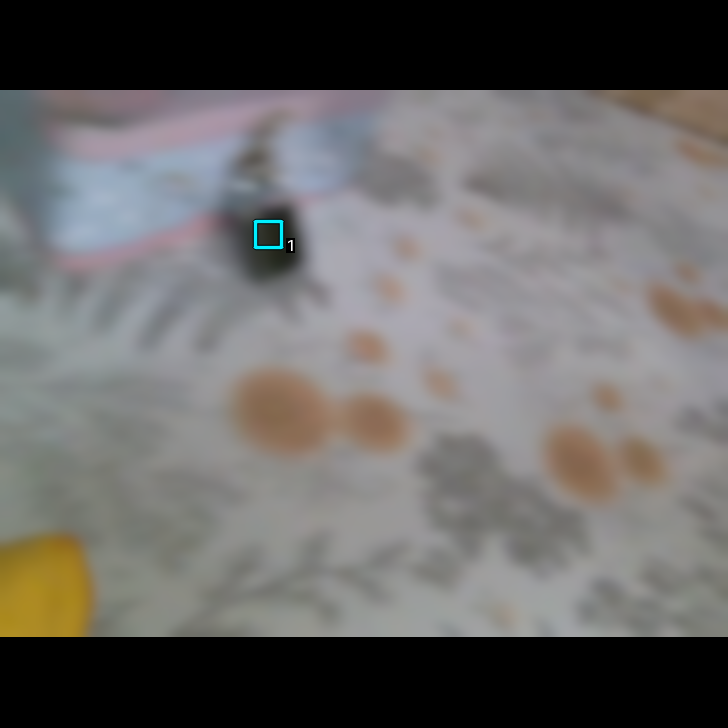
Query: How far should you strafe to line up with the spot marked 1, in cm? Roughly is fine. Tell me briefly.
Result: Roughly 7 centimetres to the left.
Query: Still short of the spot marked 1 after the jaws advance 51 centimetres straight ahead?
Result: no
